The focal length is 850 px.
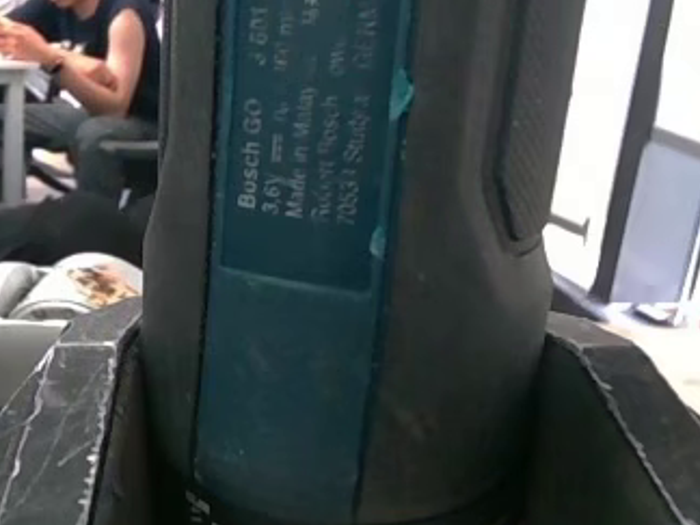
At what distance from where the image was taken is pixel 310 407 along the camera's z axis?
7.1 centimetres

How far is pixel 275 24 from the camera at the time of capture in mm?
63

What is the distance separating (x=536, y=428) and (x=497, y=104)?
34 millimetres

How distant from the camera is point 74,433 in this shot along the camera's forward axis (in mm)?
66

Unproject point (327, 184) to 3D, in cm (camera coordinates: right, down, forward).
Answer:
(-0.2, -0.6, 6.5)

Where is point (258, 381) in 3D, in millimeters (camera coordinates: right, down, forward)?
(-8, 10, 72)

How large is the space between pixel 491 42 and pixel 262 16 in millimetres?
17

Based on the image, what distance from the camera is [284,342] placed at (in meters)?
0.07

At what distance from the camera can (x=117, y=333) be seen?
0.08 m

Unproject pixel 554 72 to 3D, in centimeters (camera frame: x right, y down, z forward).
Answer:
(1.6, -1.5, 6.8)

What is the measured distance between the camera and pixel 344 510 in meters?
0.07

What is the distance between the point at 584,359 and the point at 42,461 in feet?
0.15

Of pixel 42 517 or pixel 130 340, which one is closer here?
pixel 42 517

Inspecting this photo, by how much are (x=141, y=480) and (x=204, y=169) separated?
28 mm

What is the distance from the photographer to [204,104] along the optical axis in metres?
0.07

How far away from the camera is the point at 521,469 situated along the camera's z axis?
0.277 ft

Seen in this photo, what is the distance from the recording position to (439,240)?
6.7 cm
